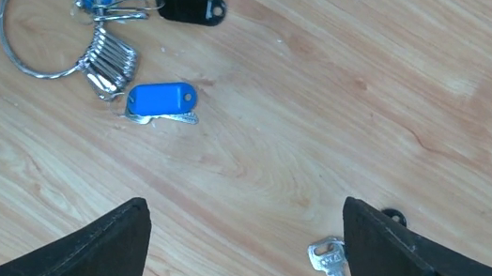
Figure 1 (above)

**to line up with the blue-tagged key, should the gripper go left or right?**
left

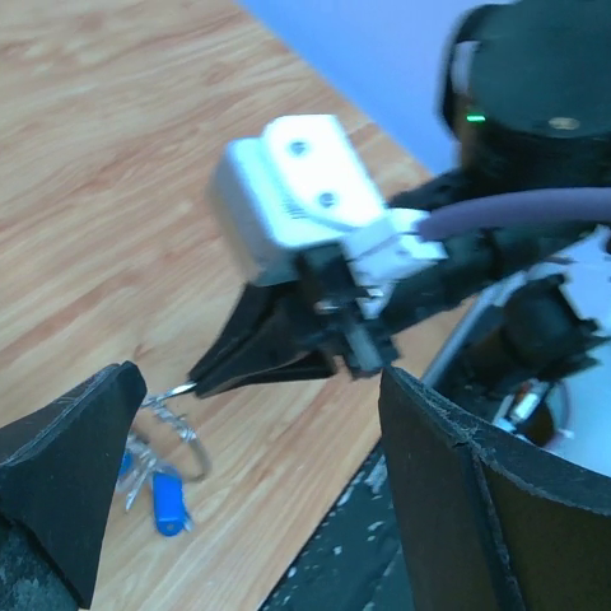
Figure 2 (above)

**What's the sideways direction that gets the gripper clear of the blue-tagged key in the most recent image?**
right

